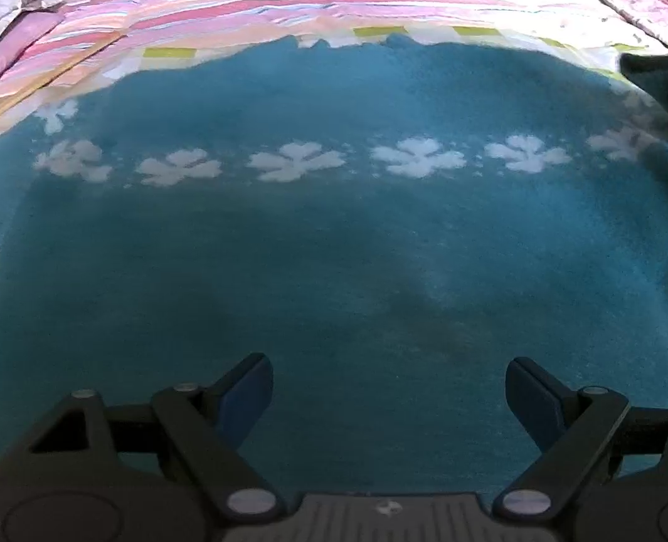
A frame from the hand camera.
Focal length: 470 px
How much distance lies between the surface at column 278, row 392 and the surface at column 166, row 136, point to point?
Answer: Looks like 19.9 centimetres.
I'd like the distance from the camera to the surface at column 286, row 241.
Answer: Maybe 22.2 centimetres.
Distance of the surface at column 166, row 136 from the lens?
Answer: Around 28.6 centimetres.
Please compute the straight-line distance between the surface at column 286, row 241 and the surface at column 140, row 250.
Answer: Roughly 7.3 centimetres in a straight line.
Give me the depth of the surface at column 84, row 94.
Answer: The depth is 32.7 centimetres.
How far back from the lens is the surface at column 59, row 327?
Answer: The surface at column 59, row 327 sits about 18.1 centimetres away.
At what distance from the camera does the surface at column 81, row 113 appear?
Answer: Somewhere near 30.9 centimetres.
